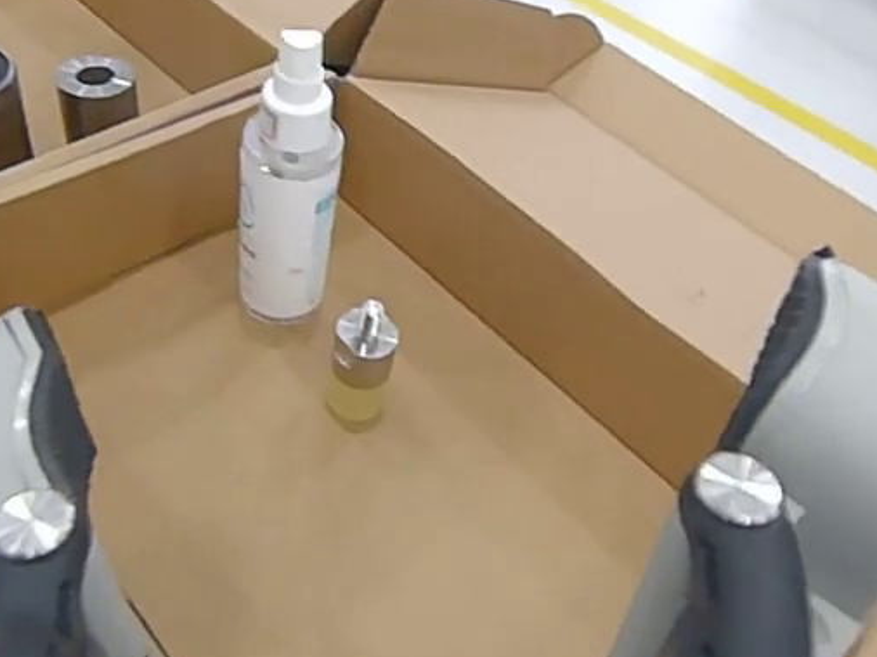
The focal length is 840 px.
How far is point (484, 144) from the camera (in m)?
0.41
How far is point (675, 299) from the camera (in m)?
0.36
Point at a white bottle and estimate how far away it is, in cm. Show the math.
Pixel: (292, 141)
Edges: (241, 169), (339, 182)
Size in pixels = √((339 - 241)² + (182 - 169)²) = 99 px
Actual size ≈ 3.8 cm
Distance from the camera = focal length × actual size / size in pixels = 840 × 3.8 / 99 = 32.2 cm
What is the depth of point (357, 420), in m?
0.35
